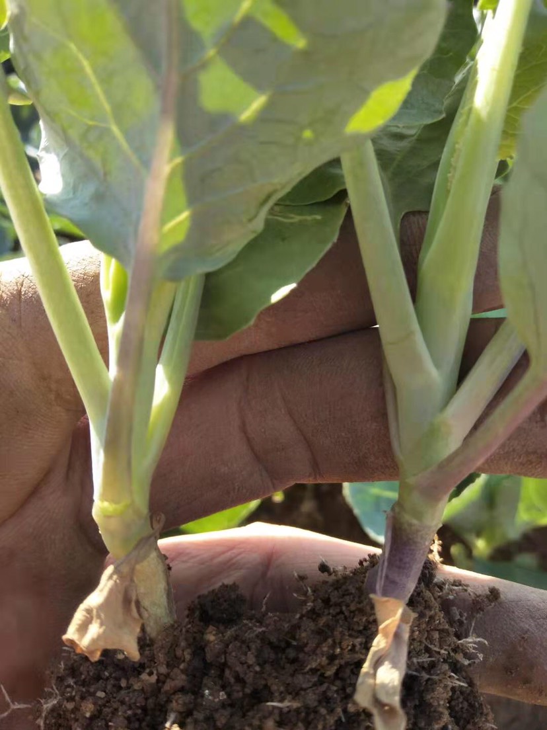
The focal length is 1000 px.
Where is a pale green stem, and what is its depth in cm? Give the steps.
Location: (387, 276)
Edges: (355, 149), (402, 436)
Size in the image = √((402 - 355)² + (436 - 149)²) = 291 px
True size ≈ 4.2 cm
Distance from the camera = focal length · true size / size in the image = 1000 · 4.2 / 291 = 14.4 cm
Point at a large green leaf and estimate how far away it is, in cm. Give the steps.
Location: (268, 265)
Edges: (195, 335), (343, 194)
Size in the image = √((343 - 195)² + (335 - 194)²) = 204 px
True size ≈ 3.1 cm
Distance from the camera = focal length · true size / size in the image = 1000 · 3.1 / 204 = 15.2 cm
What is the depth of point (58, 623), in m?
0.200
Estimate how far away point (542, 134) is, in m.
0.116
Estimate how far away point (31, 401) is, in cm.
18.4
